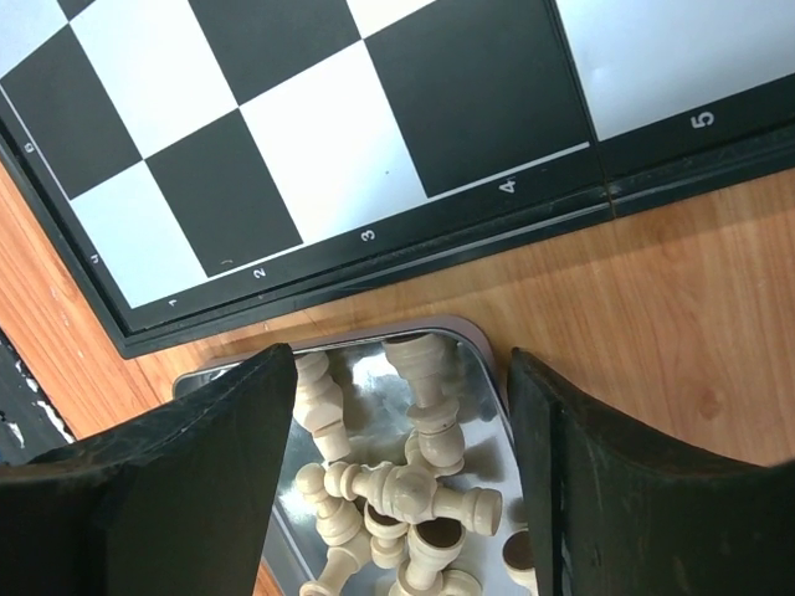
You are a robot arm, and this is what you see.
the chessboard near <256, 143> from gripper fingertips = 72 millimeters
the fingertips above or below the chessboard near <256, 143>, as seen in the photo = below
